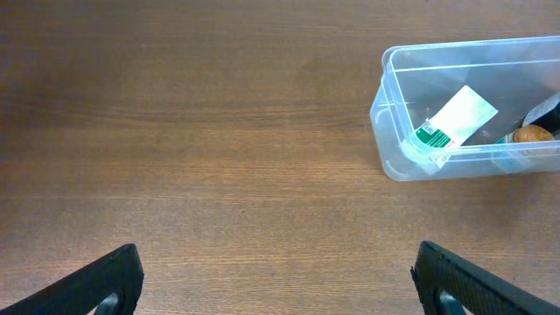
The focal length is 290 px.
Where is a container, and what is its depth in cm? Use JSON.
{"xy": [508, 68], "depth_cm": 35.1}
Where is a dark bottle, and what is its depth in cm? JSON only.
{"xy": [543, 116], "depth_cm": 34.0}
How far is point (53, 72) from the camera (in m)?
0.417
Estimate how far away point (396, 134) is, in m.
0.295
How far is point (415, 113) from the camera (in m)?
0.389
